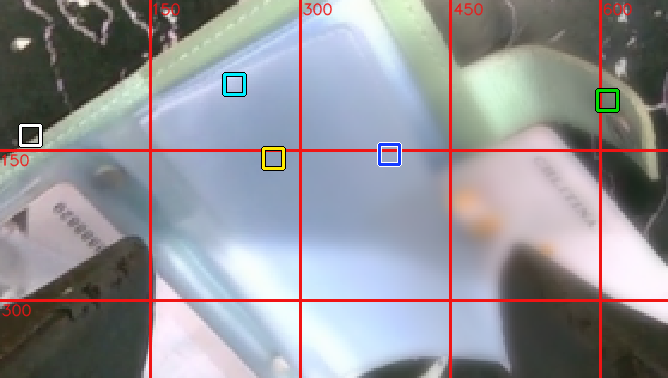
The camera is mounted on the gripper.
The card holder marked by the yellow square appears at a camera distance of 17 cm.
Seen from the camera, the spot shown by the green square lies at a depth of 18 cm.
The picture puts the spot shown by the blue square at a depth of 18 cm.
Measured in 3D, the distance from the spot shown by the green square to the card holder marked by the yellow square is 8 cm.
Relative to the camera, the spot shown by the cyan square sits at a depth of 16 cm.
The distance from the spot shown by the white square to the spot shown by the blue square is 8 cm.
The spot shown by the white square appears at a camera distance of 17 cm.
